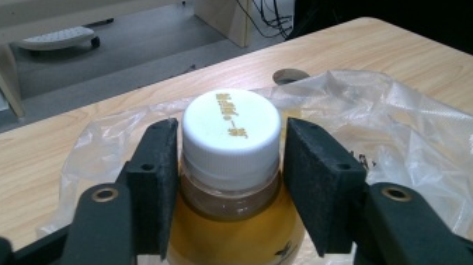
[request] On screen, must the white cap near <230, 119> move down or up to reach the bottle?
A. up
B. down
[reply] B
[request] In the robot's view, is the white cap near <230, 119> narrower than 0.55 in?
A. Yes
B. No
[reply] B
